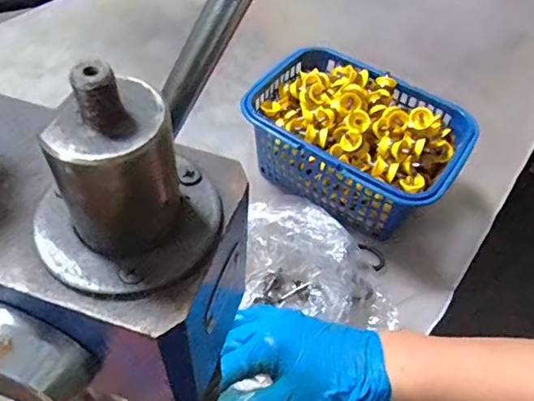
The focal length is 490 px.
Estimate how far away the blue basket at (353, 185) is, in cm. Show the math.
Endpoints: (255, 83), (449, 188)
Physical size ≈ 26.9 cm
Size in the image = sqrt((449 - 255)^2 + (188 - 83)^2) = 221 px
Depth = focal length * physical size / size in the image = 490 * 26.9 / 221 = 59.6 cm
